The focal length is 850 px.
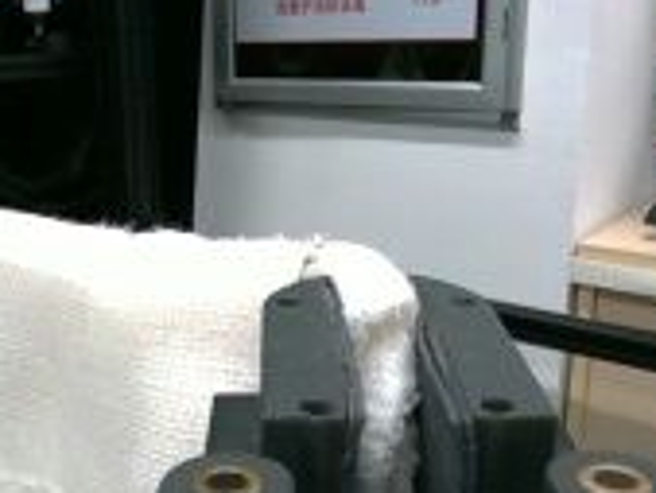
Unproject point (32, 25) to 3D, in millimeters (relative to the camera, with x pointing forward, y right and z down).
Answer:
(1407, -493, -368)

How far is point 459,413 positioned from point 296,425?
0.016 m

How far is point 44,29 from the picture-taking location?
4.616ft

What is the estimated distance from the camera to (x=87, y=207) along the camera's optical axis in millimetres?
1554

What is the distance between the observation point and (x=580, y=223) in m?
1.357

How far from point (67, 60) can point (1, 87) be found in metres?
0.121

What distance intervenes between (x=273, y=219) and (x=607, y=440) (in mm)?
737

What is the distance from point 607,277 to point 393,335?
1284mm

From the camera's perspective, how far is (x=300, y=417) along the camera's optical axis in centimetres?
7.7

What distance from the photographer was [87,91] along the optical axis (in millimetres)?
1484

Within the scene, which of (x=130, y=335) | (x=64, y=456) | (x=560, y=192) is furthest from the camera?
(x=560, y=192)

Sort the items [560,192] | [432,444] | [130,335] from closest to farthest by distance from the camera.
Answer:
1. [432,444]
2. [130,335]
3. [560,192]

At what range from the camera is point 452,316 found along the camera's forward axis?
0.331ft

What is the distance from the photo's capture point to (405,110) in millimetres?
1457

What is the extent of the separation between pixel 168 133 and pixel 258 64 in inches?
8.92

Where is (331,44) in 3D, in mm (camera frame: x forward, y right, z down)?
(1508, 5, -353)

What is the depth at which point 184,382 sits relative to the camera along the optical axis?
4.97 inches

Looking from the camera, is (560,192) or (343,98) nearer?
(560,192)

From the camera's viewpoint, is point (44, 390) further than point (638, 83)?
No

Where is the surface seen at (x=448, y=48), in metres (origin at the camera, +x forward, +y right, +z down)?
(1.385, 0.191, -0.317)

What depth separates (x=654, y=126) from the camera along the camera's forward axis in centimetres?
158.3

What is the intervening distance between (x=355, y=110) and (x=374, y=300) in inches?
56.82

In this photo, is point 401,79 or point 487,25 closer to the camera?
point 487,25
